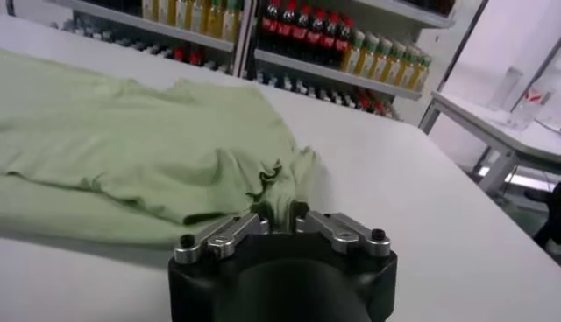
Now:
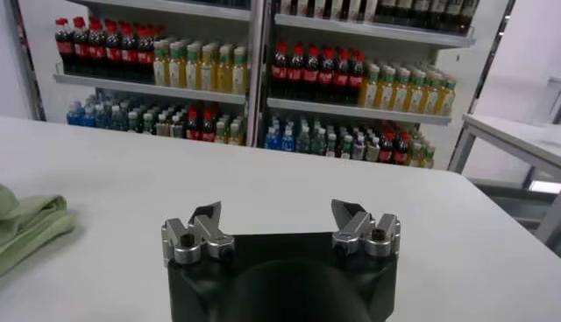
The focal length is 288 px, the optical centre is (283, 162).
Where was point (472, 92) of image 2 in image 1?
[442, 75]
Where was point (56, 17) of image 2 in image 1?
out of view
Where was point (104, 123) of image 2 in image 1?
hidden
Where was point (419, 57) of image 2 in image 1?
[402, 32]
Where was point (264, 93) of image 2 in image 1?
[252, 44]
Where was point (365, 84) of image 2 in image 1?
[349, 50]
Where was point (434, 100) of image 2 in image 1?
[409, 74]
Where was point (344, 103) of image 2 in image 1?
[328, 66]
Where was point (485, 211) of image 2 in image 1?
[430, 151]
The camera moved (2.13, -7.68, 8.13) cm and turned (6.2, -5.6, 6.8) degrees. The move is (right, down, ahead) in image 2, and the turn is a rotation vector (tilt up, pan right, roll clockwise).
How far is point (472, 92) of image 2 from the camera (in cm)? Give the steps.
Same point in image 1: (442, 75)
Lens distortion: small
With the camera's turn undone = (442, 75) rotated by (-6.2, 5.6, -6.8) degrees = (465, 84)
Shift in y = 84 − 92 = -8 px, too small to triangulate
Depth ≈ 123.7 cm
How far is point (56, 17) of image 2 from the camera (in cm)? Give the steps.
Same point in image 1: out of view, so can't triangulate
Depth ≈ 128.5 cm
